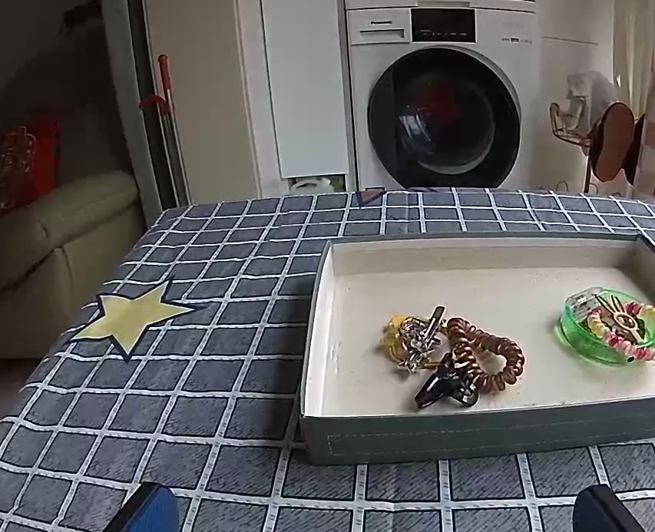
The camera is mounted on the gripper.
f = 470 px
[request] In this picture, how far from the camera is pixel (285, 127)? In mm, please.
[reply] Approximately 1562 mm.
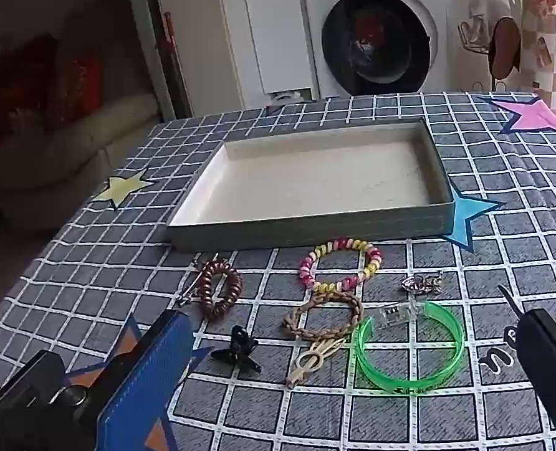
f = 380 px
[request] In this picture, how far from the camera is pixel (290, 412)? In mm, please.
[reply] Approximately 238 mm.
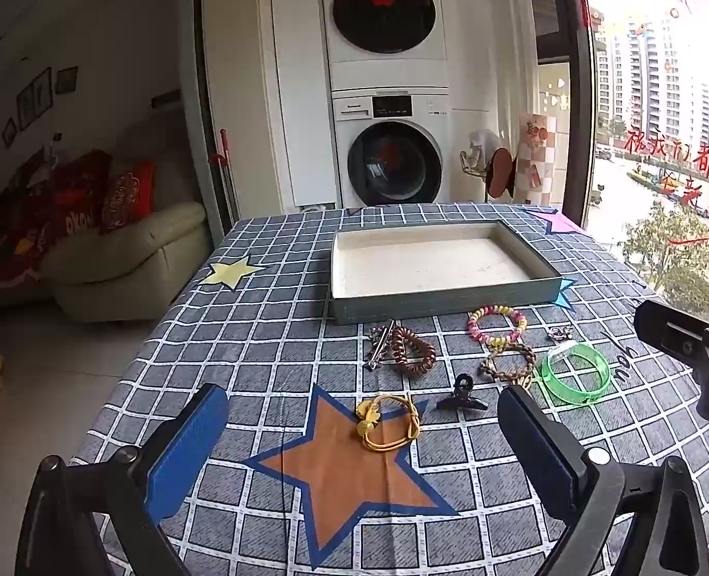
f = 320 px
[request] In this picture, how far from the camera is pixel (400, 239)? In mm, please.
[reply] Approximately 533 mm.
